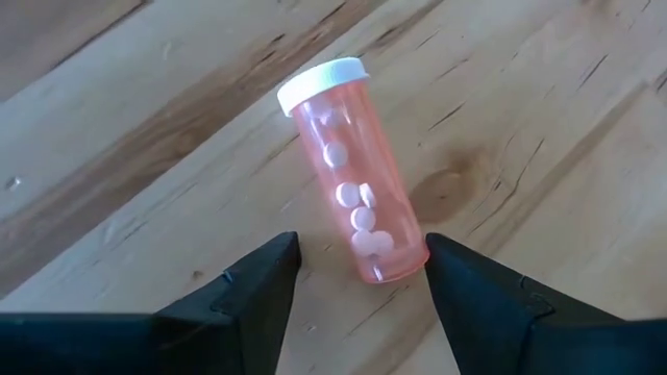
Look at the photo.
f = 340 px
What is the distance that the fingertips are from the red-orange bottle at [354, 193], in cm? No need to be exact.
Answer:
2 cm.
